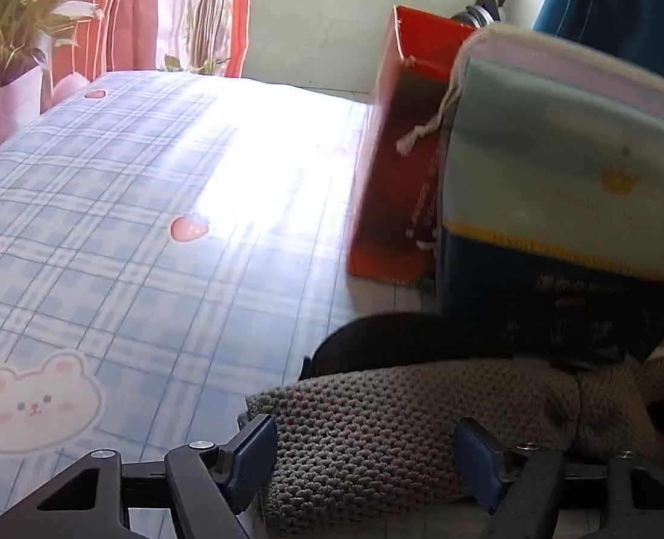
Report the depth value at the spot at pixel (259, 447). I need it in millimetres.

Around 115 millimeters.

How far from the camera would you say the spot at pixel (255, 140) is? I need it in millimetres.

Around 374 millimeters.

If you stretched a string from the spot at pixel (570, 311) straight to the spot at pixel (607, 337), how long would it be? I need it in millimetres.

Around 40 millimeters.

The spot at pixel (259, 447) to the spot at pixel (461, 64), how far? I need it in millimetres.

Around 159 millimeters.

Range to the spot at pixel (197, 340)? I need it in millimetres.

Around 209 millimeters.

